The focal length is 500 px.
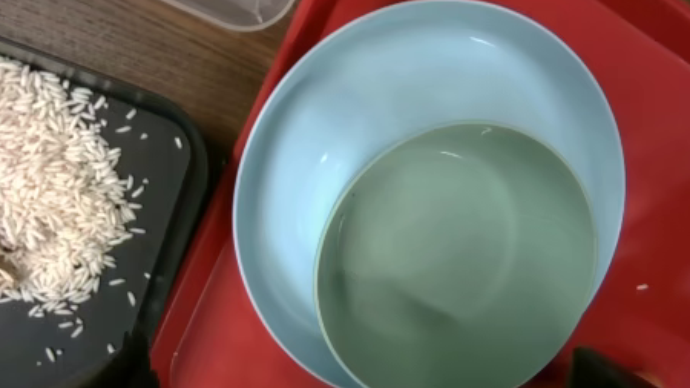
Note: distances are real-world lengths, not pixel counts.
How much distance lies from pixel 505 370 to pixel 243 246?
0.127m

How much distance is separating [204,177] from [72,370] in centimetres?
10.5

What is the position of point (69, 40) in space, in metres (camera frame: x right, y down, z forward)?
(-0.110, -0.061, 0.201)

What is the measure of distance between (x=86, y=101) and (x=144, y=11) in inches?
1.71

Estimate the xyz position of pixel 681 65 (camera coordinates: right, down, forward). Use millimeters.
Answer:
(176, -68, 252)

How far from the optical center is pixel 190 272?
21.6cm

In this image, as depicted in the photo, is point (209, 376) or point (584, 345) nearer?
point (209, 376)

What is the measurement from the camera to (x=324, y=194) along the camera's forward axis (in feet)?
0.749

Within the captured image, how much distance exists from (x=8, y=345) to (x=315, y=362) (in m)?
0.131

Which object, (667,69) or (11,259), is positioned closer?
(11,259)

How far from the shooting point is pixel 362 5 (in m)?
0.218

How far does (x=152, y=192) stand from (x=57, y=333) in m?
0.075

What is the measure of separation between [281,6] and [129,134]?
82 millimetres

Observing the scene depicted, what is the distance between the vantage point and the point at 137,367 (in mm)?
90

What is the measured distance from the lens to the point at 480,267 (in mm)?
244

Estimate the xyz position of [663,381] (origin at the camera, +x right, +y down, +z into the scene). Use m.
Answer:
(0.191, 0.112, 0.288)

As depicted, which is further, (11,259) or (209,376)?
(209,376)

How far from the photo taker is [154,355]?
22.0 centimetres

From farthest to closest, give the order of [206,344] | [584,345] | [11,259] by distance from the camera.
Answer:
[584,345] > [206,344] > [11,259]

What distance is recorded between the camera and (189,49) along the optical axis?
0.687 feet

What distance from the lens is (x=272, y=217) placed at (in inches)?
8.75

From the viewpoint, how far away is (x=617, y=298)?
0.889 feet

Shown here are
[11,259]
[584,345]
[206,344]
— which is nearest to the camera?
[11,259]
